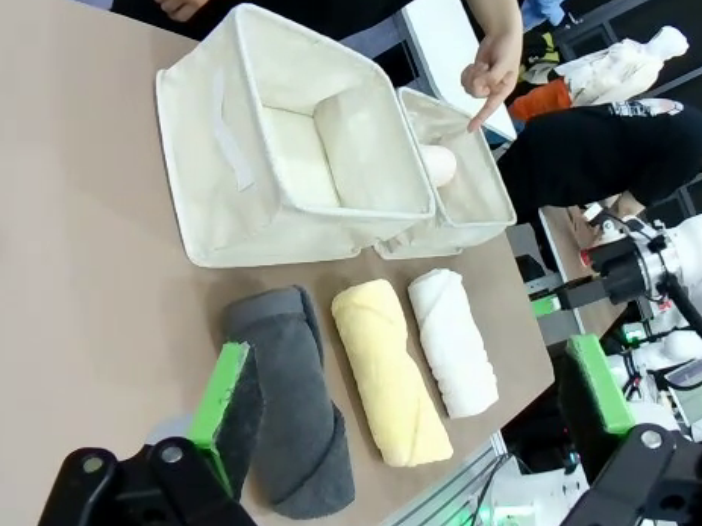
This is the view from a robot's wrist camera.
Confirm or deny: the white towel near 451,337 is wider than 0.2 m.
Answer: nope
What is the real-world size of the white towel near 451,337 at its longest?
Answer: approx. 0.213 m
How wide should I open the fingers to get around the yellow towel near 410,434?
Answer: approx. 0.068 m
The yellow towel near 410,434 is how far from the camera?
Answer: approx. 0.563 m
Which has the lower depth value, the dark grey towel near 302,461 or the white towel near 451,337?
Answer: the dark grey towel
